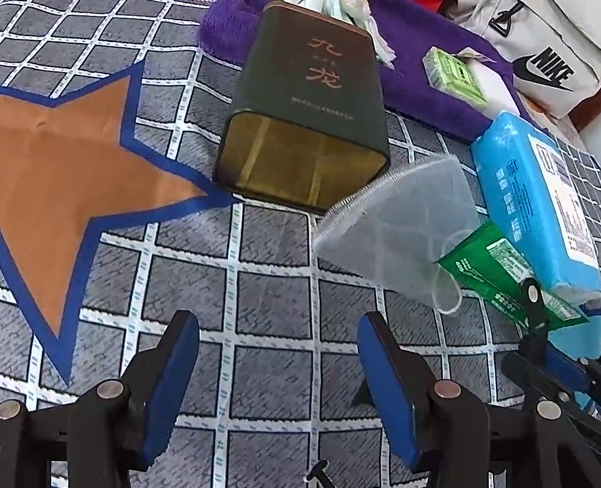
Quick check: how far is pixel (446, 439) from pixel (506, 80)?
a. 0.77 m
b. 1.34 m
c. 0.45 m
c.

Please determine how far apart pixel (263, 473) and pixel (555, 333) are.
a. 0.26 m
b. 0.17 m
a.

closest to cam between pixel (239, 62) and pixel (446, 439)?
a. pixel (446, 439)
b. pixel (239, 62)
a.

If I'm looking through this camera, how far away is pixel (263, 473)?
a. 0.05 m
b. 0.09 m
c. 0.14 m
c.

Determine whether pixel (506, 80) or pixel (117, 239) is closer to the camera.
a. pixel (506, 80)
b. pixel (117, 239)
b.

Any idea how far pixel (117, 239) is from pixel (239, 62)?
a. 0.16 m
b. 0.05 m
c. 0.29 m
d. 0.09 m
a.

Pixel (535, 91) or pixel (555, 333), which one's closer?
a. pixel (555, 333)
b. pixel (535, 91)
a.

